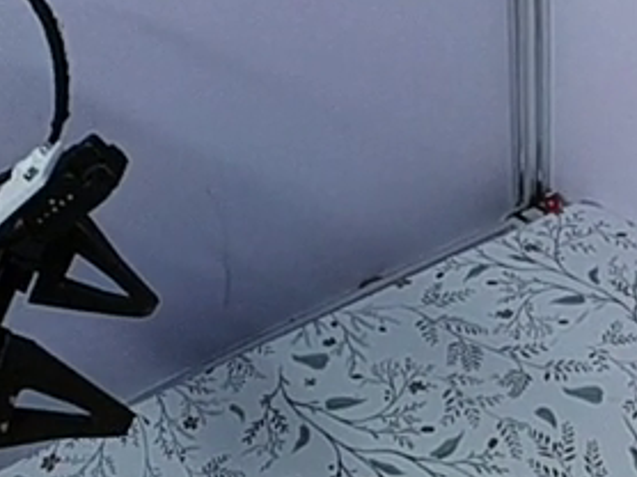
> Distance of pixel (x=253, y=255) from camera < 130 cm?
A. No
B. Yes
B
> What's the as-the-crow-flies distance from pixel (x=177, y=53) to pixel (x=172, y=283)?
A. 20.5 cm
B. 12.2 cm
A
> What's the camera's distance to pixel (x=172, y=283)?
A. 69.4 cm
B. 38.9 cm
A
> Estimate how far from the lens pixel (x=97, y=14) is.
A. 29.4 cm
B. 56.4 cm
B
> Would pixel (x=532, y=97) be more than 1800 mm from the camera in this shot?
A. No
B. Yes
A
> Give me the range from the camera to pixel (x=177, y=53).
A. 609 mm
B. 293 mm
A
